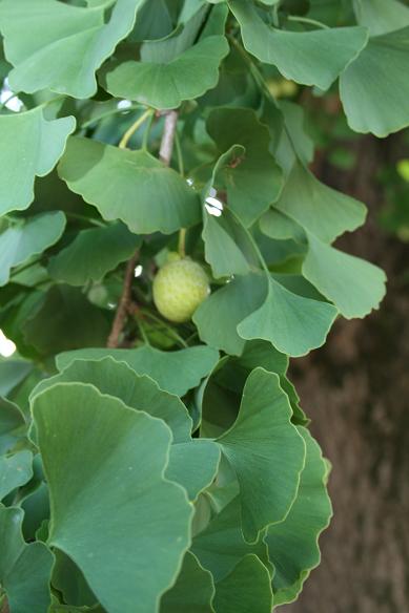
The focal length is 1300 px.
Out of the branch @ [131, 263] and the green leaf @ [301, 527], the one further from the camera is the branch.
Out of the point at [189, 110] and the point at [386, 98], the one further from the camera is the point at [189, 110].
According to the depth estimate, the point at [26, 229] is 47.4 centimetres from the camera.
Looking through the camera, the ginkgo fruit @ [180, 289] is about 48.5 centimetres away.
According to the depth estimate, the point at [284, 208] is 51.5 centimetres from the camera.
